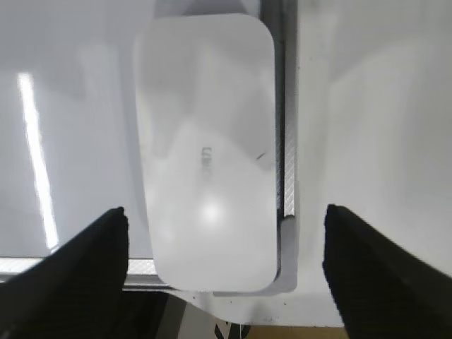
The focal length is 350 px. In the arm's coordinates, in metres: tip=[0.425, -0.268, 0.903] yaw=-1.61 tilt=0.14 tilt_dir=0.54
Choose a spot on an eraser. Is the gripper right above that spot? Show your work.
Eraser: pixel (205, 147)
Spot straight below the gripper: (229, 187)
Offset right in the picture ≈ -0.011 m
Offset up in the picture ≈ 0.019 m
Picture right, in the arm's axes = (cos(yaw), sin(yaw)) = (cos(-1.61), sin(-1.61)) = (-0.039, -0.999)
Picture up, in the arm's axes = (-sin(yaw), cos(yaw)) = (0.999, -0.039)
Move = offset right × picture right + offset up × picture up = -0.011 × (-0.039, -0.999) + 0.019 × (0.999, -0.039) = (0.019, 0.010) m
New position = tip + move = (0.425, -0.268) + (0.019, 0.010) = (0.444, -0.258) m
Length of the move = √(0.019² + 0.010²) = 0.021 m
Lined up (within 0.02 m)? 0.021 ≥ 0.02, so no
